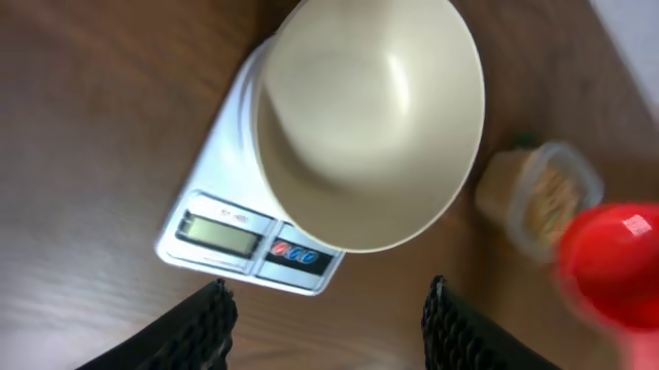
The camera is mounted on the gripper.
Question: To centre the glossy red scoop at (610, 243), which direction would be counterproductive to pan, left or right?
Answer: left

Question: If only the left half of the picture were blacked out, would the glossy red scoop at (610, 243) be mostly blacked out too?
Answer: no

